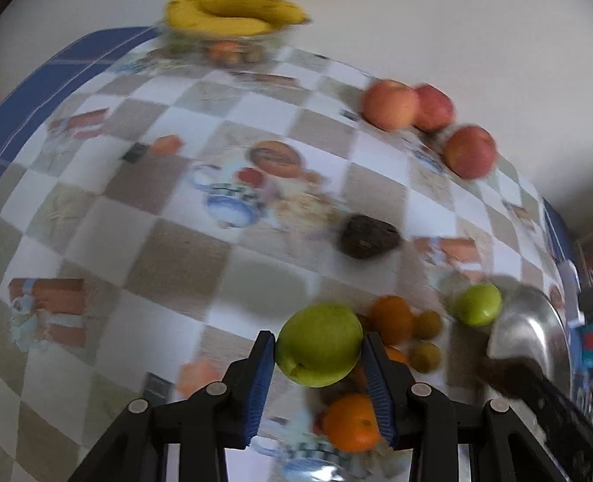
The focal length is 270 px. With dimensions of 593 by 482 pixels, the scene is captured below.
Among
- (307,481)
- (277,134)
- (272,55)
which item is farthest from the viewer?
(272,55)

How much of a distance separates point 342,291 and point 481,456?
15.8cm

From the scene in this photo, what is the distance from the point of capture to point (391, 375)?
0.076 meters

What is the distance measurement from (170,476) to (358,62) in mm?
548

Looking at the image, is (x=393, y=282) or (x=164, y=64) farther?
(x=164, y=64)

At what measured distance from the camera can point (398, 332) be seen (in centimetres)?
16.3

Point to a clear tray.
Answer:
(223, 44)

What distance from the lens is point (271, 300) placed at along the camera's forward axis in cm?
18.2

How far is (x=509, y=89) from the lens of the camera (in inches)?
11.49

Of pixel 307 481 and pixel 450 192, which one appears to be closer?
pixel 307 481

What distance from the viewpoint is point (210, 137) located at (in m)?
0.233

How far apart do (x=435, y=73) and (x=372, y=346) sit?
447 millimetres

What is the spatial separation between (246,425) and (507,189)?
49.5cm

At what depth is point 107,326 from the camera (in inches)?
5.61

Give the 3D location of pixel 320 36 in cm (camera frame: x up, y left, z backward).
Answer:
(33.6, -3.1, -34.6)

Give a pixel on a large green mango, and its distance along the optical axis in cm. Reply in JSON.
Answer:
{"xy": [320, 343], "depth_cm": 10.3}

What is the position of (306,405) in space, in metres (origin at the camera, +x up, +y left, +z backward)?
(-0.107, -0.005, -0.152)

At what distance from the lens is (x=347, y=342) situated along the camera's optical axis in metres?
0.105

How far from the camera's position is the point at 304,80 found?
1.063ft
